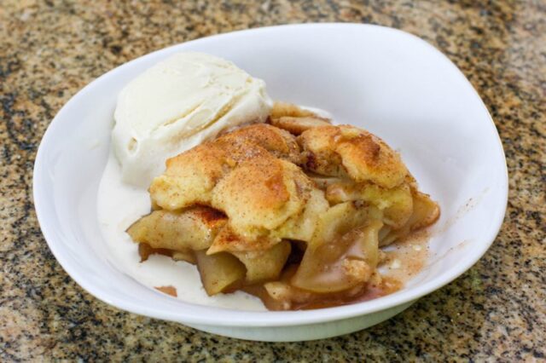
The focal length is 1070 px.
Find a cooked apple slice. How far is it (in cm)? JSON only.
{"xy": [178, 228], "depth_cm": 37.5}
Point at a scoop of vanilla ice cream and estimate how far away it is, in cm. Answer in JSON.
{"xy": [182, 110], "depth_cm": 41.8}
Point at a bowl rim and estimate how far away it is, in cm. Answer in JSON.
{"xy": [258, 316], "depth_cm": 33.1}
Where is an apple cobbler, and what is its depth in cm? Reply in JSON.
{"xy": [286, 210], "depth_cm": 36.0}
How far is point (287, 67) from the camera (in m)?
0.472
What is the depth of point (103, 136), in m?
0.433
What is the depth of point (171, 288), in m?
0.377
